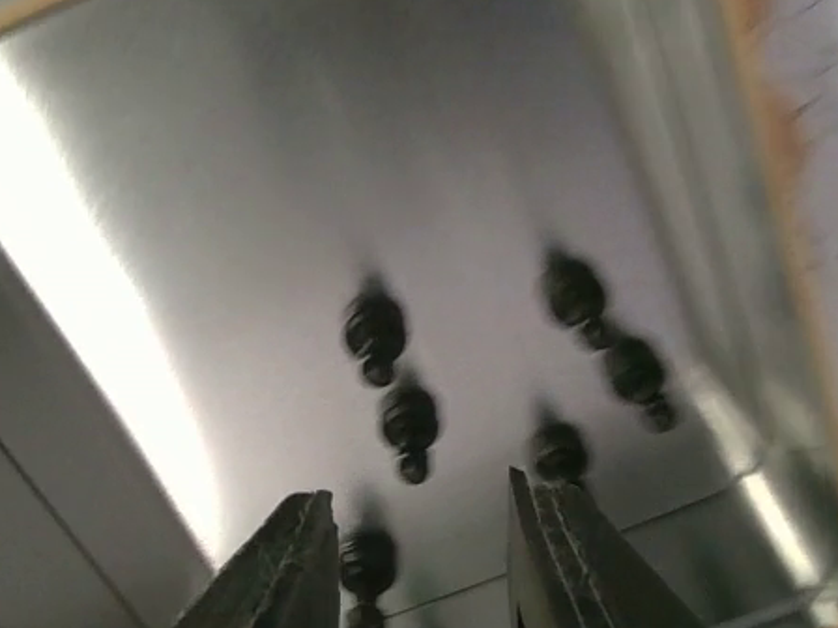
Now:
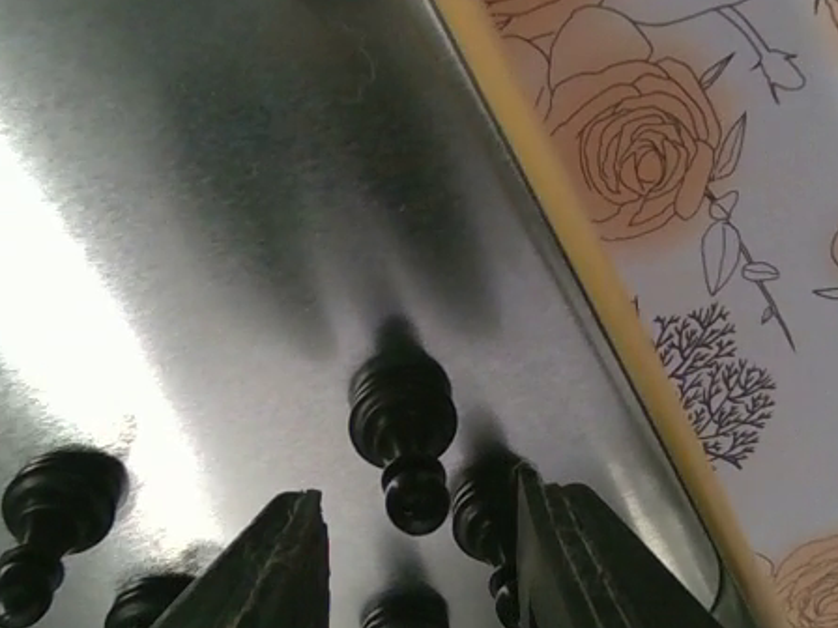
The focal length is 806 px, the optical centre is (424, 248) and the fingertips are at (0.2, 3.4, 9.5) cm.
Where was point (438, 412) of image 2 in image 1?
[594, 295]
